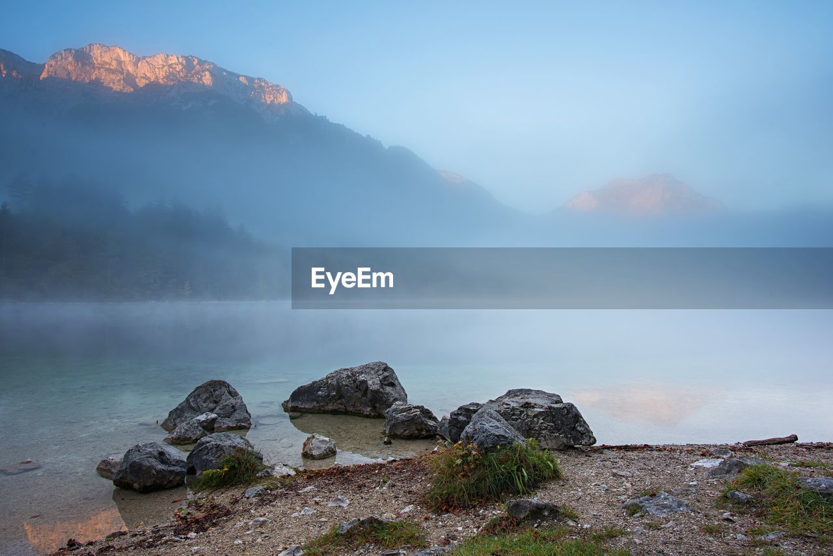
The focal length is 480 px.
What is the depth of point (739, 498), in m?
5.65
